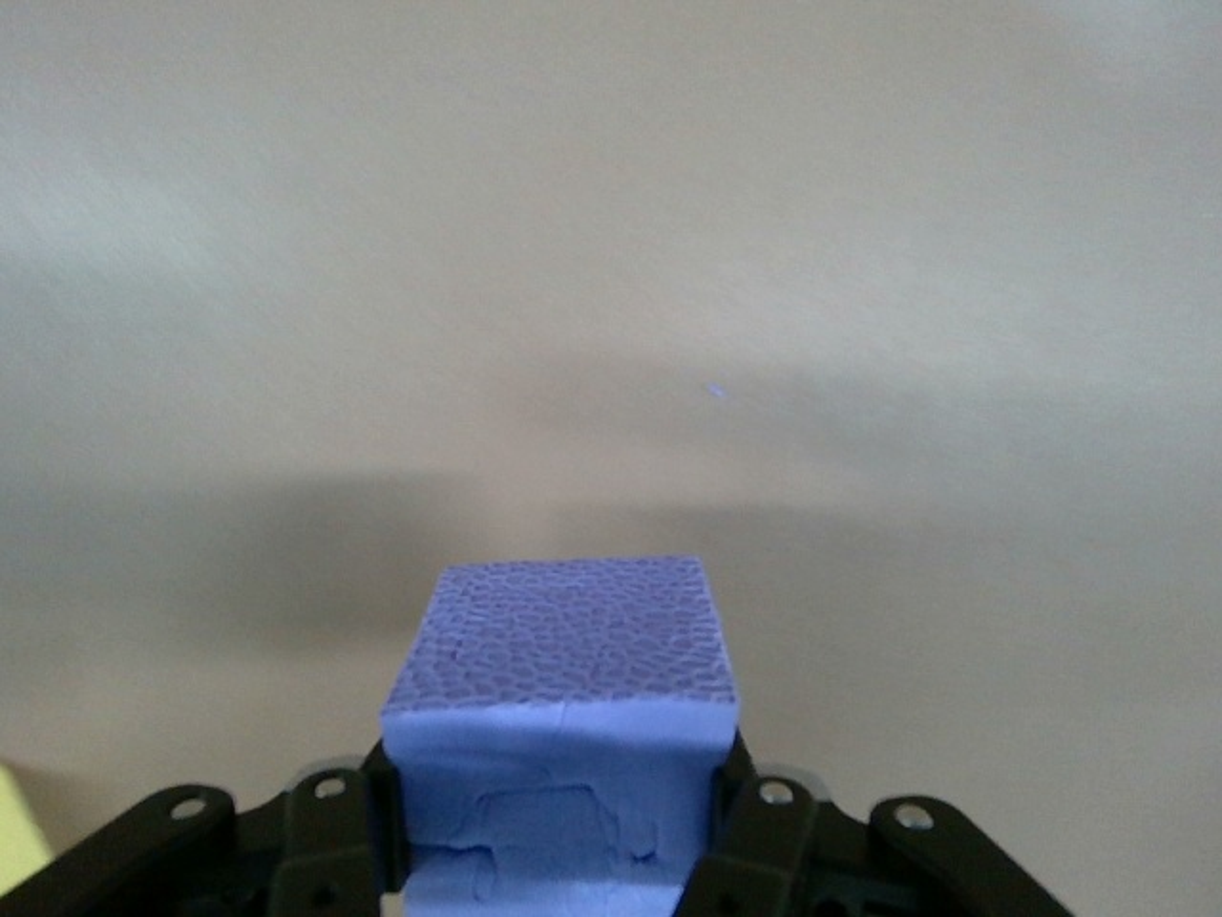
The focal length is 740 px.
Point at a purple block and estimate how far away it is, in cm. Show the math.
Position in the image: (562, 707)
Opposite edges: (386, 740), (734, 734)
Size in pixels = √((734 − 386)² + (740 − 734)²) = 348 px
Real size ≈ 5.7 cm
Distance from the camera = focal length × real size / size in pixels = 740 × 5.7 / 348 = 12.1 cm
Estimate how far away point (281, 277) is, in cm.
25.7
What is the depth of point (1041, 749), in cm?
35.9
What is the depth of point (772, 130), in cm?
27.7
